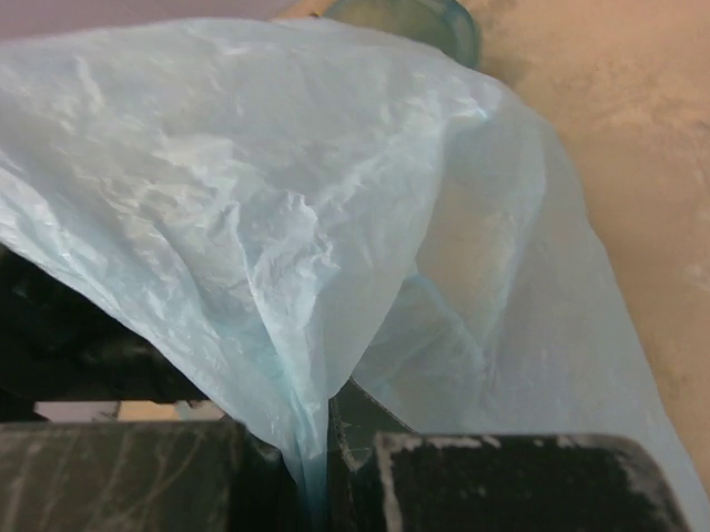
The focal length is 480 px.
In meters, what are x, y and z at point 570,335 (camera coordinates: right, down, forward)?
(0.132, 0.043, 0.304)

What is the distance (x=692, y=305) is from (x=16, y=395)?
1.197 ft

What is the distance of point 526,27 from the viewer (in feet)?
1.432

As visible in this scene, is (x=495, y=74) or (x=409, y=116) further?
(x=495, y=74)

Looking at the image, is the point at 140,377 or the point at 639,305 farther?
the point at 639,305

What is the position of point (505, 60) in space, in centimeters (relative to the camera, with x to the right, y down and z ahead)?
(13.3, -18.3, 44.0)

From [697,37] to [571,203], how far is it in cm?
13.4

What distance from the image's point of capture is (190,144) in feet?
0.512

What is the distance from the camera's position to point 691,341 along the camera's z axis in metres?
0.289

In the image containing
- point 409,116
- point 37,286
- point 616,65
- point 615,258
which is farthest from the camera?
point 616,65

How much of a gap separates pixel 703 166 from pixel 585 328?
124 millimetres

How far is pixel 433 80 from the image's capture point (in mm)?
213

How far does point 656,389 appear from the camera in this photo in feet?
0.957

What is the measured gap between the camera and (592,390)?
0.289m

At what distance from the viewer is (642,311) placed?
1.017 feet

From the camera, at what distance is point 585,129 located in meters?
0.370

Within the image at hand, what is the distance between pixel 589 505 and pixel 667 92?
0.386m

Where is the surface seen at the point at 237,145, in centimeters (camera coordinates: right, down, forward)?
(-4.0, -4.1, 16.0)

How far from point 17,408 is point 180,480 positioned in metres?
0.245

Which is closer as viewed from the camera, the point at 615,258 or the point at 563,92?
the point at 615,258

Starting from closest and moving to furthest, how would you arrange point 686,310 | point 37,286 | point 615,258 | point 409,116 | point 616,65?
1. point 37,286
2. point 409,116
3. point 686,310
4. point 615,258
5. point 616,65

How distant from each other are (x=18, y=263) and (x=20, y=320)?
0.024 metres

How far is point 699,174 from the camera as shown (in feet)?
1.025
